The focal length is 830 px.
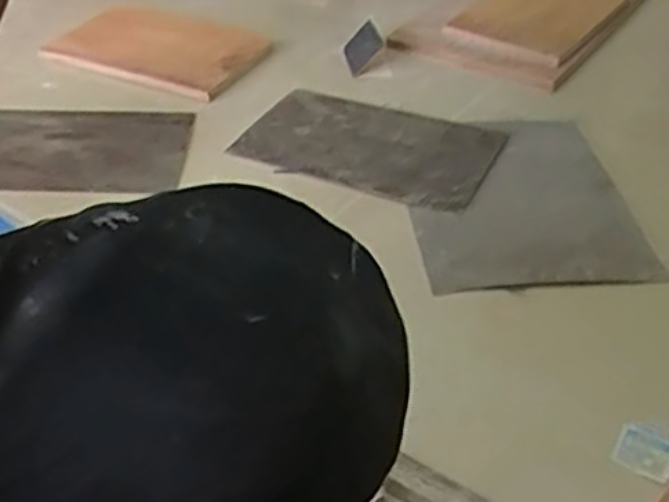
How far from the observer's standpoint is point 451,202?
1011 millimetres

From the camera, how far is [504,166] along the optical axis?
3.504 ft

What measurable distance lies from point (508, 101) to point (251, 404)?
3.292 feet

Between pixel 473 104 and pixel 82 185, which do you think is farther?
pixel 473 104

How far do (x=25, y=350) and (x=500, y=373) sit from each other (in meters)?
0.691

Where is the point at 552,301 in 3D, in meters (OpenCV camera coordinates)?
(0.224, 0.052, 0.861)

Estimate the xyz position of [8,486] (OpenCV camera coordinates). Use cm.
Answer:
(-10.3, 7.4, 25.8)

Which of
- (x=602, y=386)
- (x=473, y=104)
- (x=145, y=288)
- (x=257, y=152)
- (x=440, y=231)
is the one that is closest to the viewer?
(x=145, y=288)

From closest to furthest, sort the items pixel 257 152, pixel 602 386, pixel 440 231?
pixel 602 386
pixel 440 231
pixel 257 152

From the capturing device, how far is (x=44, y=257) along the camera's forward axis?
0.270 m

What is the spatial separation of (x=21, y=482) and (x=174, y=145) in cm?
87.7

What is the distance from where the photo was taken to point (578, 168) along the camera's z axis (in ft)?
3.552

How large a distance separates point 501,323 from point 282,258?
0.660 meters

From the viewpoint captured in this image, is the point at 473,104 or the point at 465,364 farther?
the point at 473,104

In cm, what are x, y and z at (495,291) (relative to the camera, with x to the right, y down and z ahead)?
(17.2, 4.3, 88.9)

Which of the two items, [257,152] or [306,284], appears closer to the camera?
[306,284]

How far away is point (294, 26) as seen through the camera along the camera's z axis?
1455 mm

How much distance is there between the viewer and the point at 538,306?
85.9 centimetres

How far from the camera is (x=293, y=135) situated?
3.676 ft

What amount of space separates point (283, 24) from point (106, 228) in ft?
4.163

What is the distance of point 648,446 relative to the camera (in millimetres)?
768

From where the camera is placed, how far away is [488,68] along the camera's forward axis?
47.34 inches
